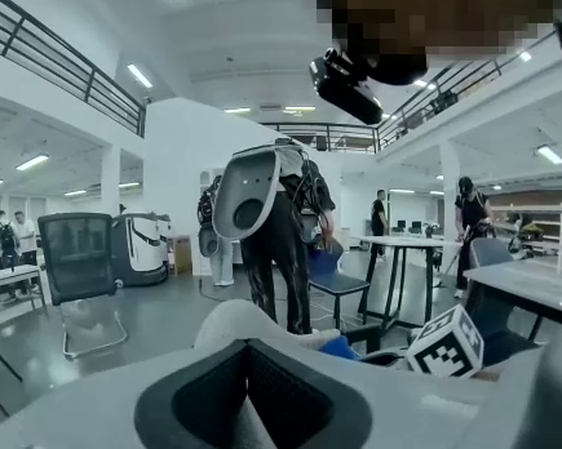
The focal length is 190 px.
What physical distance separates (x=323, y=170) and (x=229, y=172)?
325.8cm

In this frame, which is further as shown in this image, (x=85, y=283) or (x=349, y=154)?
(x=349, y=154)

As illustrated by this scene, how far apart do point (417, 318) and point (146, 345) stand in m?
2.394

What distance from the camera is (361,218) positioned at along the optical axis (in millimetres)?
6331

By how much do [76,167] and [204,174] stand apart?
3659 mm

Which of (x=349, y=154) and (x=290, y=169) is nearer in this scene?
(x=290, y=169)

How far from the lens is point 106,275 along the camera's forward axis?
1.052m

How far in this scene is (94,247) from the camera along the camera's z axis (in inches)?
38.35

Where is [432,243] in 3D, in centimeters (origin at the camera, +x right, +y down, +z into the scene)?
(117.7, 12.0, 135.3)

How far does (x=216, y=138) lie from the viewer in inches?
141.25

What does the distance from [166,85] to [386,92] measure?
7.377m

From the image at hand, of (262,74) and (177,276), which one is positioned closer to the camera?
(177,276)

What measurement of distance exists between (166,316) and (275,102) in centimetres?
824.3

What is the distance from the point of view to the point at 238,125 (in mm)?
3638

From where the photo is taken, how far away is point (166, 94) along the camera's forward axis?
5.028 meters

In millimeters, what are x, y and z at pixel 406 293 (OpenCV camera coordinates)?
(1620, 837, 2230)

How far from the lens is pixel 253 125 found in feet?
12.031

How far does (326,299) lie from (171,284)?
7.379 feet

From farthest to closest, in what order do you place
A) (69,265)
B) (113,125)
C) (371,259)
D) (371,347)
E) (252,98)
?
1. (252,98)
2. (113,125)
3. (371,259)
4. (69,265)
5. (371,347)

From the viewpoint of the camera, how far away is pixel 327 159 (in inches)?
157.43

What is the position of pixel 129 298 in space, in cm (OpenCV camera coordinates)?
(-187.7, 91.3, 188.4)

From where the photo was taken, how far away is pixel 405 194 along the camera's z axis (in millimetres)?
6748

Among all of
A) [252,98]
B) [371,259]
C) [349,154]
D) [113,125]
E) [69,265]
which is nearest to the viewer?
[69,265]
